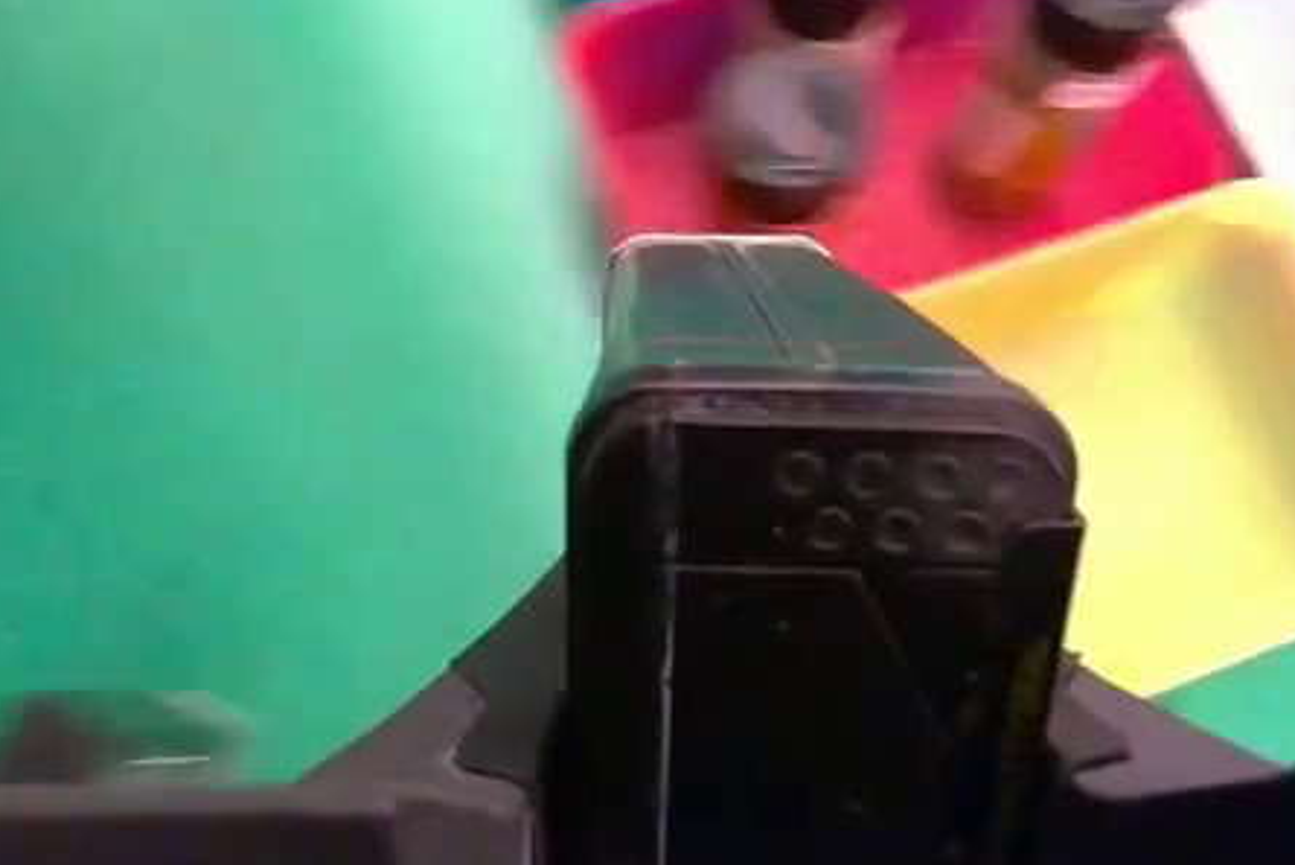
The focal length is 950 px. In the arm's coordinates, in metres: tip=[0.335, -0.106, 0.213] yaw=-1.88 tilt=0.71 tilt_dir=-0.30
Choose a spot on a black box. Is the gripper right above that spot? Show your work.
Black box: pixel (819, 482)
Where the gripper would land: (733, 590)
Error right in the picture ~ 0.002 m
Error up in the picture ~ -0.002 m
Picture right, in the arm's axes = (cos(yaw), sin(yaw)) = (cos(-1.88), sin(-1.88)) = (-0.304, -0.953)
Picture up, in the arm's axes = (-sin(yaw), cos(yaw)) = (0.953, -0.304)
Move = error right * picture right + error up * picture up = 0.002 * (-0.304, -0.953) + (-0.002) * (0.953, -0.304) = (-0.003, -0.001) m
New position = tip + move = (0.335, -0.106) + (-0.003, -0.001) = (0.332, -0.107) m
Distance to move = sqrt((-0.003)**2 + (-0.001)**2) = 0.003 m
Lined up (within 0.02 m)? 0.003 < 0.02, so yes
